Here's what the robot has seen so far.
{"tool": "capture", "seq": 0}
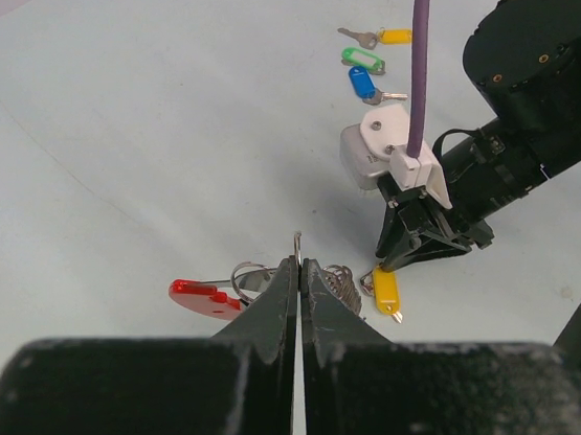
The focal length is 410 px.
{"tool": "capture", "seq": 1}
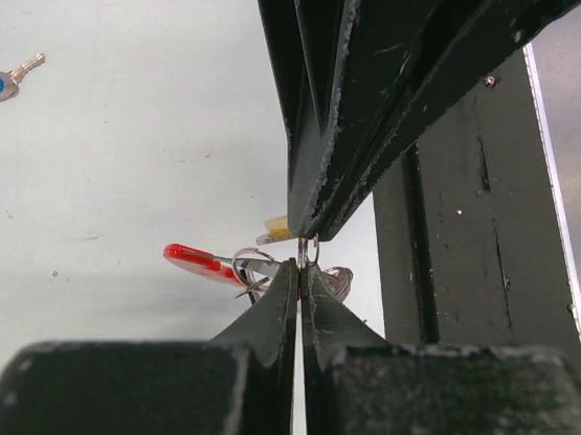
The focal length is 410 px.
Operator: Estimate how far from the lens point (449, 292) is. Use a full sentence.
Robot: Point (449, 292) is at a depth of 12.7 inches.
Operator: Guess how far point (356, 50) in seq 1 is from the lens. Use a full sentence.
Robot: The z-distance from the camera to point (356, 50) in seq 1 is 2.9 inches.
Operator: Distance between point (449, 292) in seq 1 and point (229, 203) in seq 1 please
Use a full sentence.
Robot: From point (449, 292) in seq 1 to point (229, 203) in seq 1 it is 7.5 inches.
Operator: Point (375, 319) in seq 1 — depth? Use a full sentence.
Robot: From the lens, point (375, 319) in seq 1 is about 12.5 inches away.
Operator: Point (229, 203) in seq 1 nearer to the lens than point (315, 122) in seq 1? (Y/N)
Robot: N
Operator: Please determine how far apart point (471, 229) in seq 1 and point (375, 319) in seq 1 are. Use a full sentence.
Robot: In the real scene, point (471, 229) in seq 1 and point (375, 319) in seq 1 are separated by 4.4 inches, point to point.
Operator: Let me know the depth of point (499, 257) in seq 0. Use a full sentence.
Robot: Point (499, 257) in seq 0 appears at a camera distance of 15.7 inches.
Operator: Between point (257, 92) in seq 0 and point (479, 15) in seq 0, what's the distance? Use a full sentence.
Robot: Point (479, 15) in seq 0 lies at a distance from point (257, 92) in seq 0 of about 12.8 inches.
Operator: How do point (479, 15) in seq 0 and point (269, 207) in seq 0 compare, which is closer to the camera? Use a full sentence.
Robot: Of the two, point (479, 15) in seq 0 and point (269, 207) in seq 0, the one nearest the camera is point (269, 207) in seq 0.
